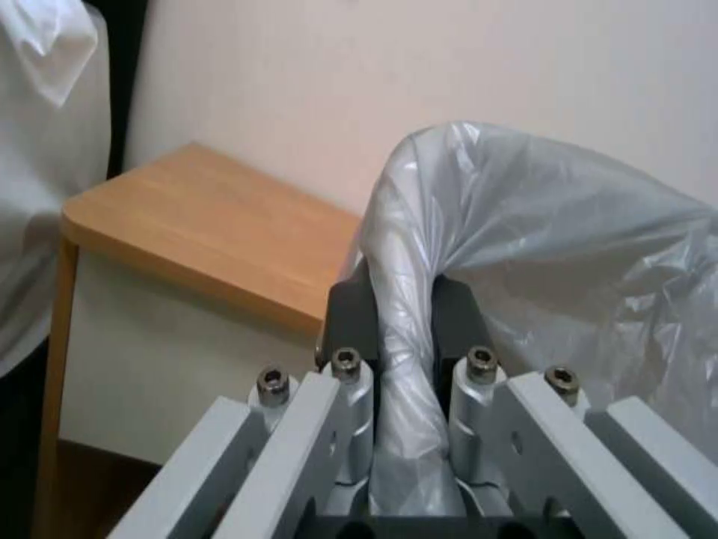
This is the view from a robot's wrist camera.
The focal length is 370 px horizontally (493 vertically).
Query: Is the point at [241, 337] or is the point at [192, 132] the farther one from the camera?
Result: The point at [192, 132].
Query: Give me the depth of the point at [80, 462].
Result: About 37.0 centimeters.
Query: Is the point at [223, 311] more distant from the camera than 16 centimeters? Answer yes or no.
Result: Yes.
Query: What's the spatial distance between the point at [223, 311] and the point at [126, 419]?
Result: About 12.0 centimeters.
